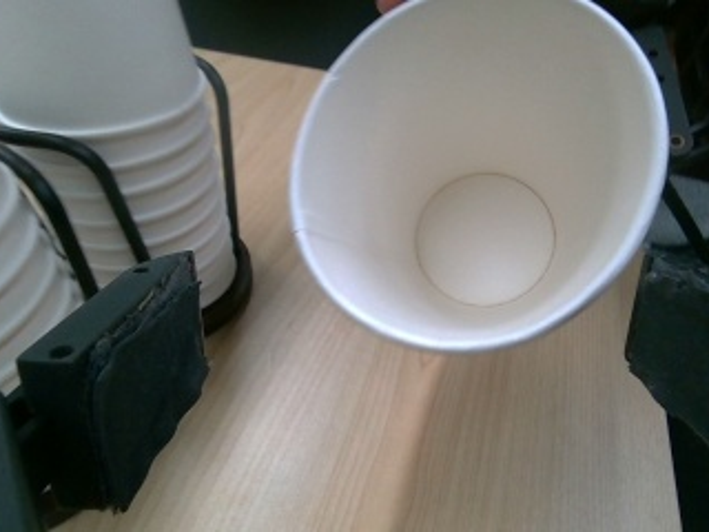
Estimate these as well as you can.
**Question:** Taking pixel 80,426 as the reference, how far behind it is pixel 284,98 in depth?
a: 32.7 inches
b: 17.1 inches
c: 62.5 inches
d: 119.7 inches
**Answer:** b

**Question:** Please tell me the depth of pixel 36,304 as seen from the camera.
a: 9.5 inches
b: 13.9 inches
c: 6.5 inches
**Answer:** c

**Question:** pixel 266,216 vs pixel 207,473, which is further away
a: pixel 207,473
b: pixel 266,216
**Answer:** b

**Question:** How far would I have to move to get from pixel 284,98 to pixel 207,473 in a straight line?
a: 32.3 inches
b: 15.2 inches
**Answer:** b

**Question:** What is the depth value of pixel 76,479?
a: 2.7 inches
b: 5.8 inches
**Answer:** a

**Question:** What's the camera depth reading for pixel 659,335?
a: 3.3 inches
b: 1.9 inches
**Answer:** a

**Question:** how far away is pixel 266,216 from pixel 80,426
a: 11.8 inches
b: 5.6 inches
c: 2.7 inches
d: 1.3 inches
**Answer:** a

